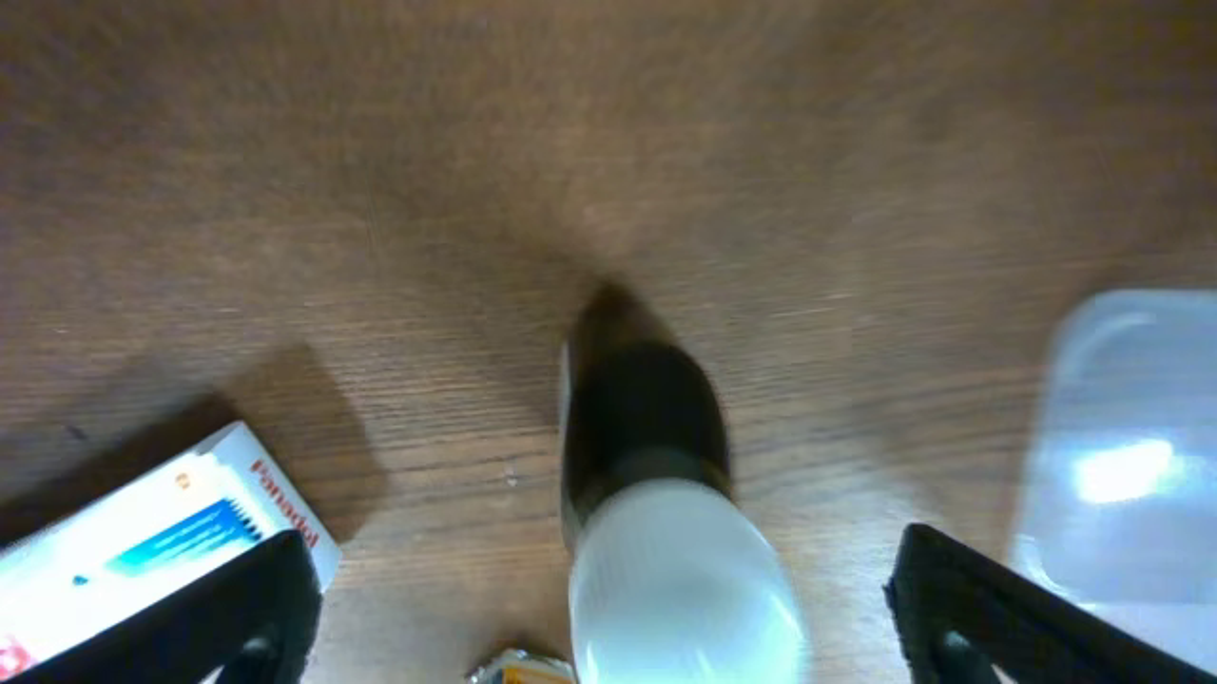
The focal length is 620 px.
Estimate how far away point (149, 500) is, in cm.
15.3
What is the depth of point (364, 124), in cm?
16.4
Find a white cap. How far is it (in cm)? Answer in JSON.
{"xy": [687, 616], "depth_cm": 7.4}
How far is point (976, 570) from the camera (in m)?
0.076
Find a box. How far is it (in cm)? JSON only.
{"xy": [166, 529], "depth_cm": 15.5}
